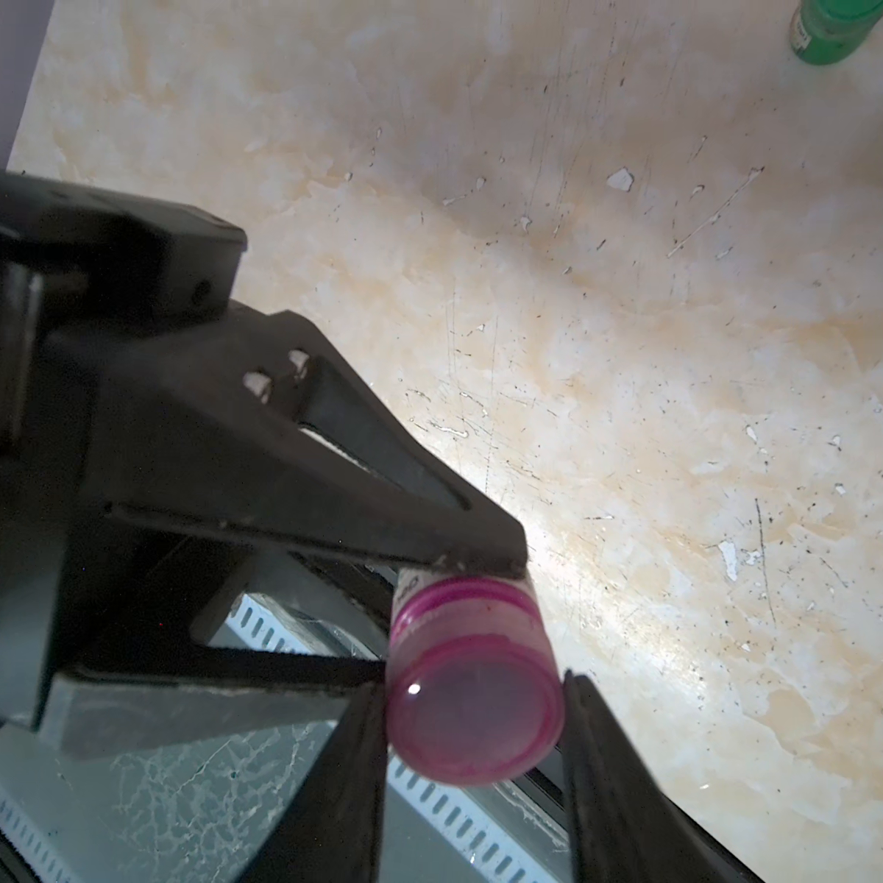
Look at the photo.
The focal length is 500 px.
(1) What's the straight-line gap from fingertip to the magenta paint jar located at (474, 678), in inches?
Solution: The gap is 0.4 inches.
